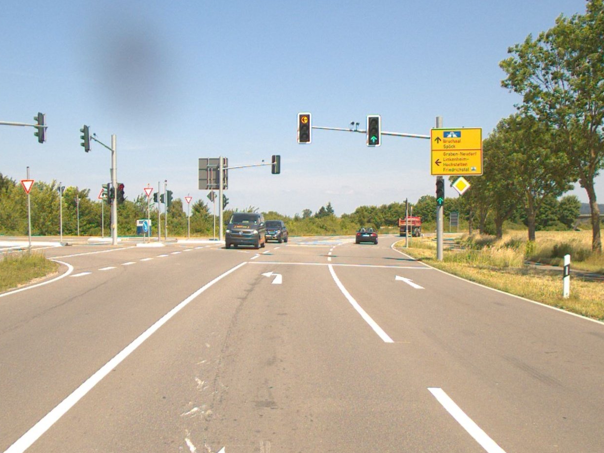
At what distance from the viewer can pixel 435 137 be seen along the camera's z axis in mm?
35479

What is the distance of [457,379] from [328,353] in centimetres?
196

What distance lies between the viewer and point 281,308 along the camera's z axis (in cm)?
1433

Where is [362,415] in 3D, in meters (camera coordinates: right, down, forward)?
(0.49, 1.46, 6.44)

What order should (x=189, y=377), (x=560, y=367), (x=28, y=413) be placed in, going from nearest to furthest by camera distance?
(x=28, y=413)
(x=189, y=377)
(x=560, y=367)

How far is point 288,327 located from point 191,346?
2084 millimetres

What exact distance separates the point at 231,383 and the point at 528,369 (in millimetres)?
3405

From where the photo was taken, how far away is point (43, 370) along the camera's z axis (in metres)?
8.16

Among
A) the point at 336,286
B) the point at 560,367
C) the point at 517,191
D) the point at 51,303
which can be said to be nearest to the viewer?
the point at 560,367

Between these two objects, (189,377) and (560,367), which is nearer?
(189,377)

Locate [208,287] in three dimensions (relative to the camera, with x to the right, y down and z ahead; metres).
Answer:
(-2.18, 1.37, 18.43)

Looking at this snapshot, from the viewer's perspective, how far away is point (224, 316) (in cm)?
1289

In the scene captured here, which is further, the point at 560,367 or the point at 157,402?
the point at 560,367

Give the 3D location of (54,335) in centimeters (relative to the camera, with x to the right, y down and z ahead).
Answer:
(-335, 141, 1061)

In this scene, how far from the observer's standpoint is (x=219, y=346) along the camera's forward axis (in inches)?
390

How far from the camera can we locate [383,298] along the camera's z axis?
54.8ft

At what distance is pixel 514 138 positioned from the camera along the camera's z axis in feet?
175

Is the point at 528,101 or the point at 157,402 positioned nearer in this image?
the point at 157,402

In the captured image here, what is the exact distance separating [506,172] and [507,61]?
68.9ft

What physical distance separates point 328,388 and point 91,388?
7.25ft

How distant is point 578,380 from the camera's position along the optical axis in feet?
26.9

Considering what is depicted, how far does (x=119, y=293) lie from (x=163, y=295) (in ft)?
3.81

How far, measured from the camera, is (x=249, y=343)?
10064mm
